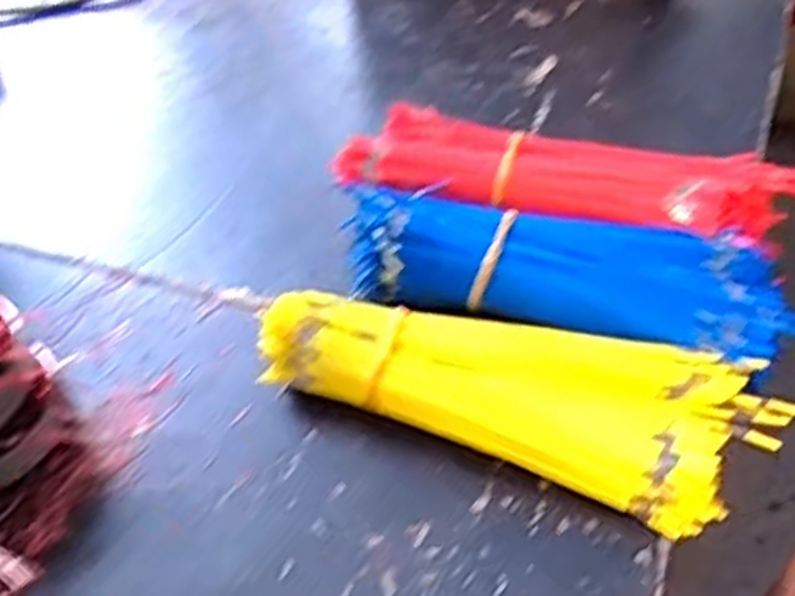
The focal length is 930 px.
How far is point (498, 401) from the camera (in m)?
0.459
